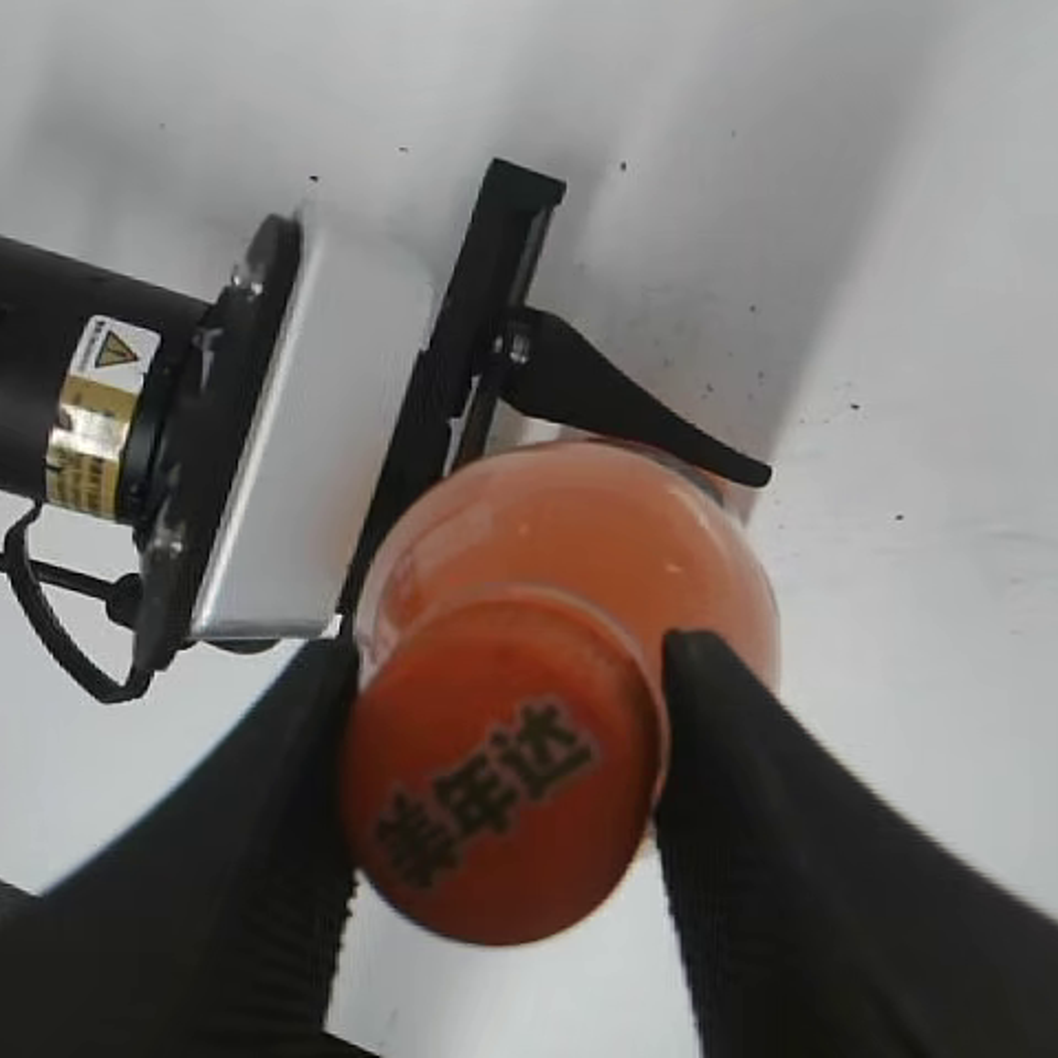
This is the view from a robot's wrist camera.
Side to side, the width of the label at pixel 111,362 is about 0.014 m.
